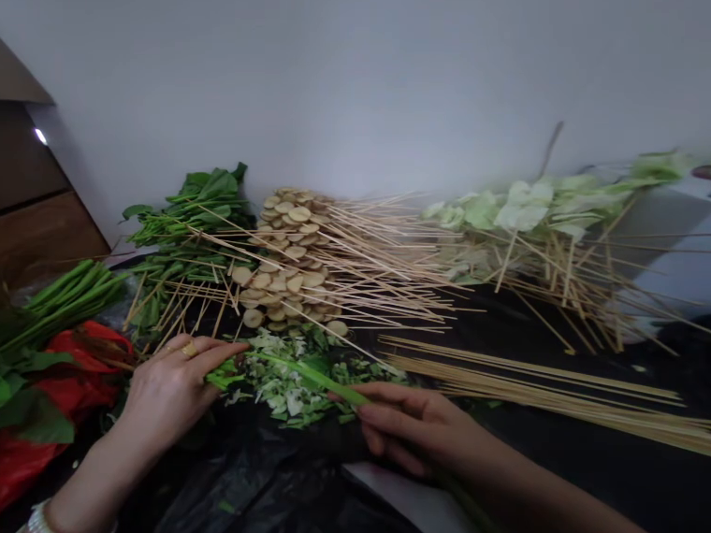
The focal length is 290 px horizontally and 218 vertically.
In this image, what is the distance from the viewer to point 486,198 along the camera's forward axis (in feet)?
1.69

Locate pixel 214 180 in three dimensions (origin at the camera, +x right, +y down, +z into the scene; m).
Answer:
(-0.241, -0.199, 0.469)

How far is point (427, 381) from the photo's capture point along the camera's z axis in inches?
14.47

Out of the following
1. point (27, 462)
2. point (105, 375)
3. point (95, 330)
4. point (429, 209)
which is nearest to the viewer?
point (27, 462)

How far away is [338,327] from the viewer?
428mm

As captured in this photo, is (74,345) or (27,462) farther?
(74,345)

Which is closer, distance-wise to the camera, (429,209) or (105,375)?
(105,375)

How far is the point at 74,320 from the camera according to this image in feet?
1.06

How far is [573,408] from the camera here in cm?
36.3

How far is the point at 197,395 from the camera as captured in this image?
20.9 centimetres

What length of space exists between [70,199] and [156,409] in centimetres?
59.6

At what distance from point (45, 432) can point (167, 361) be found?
16.5cm

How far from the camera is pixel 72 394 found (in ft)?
0.76

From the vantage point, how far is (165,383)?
0.20m

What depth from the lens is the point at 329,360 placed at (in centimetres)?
36.8

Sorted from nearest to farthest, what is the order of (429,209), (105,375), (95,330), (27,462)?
(27,462), (105,375), (95,330), (429,209)

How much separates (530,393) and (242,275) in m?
0.38

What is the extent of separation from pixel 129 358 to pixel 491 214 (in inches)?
22.26

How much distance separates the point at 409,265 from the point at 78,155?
2.120 ft

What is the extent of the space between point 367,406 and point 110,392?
0.910 feet

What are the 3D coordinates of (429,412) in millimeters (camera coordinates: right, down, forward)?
(55, 152, 247)

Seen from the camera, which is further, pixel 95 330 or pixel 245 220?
pixel 245 220

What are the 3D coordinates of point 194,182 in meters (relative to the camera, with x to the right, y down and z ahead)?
(-0.277, -0.197, 0.462)
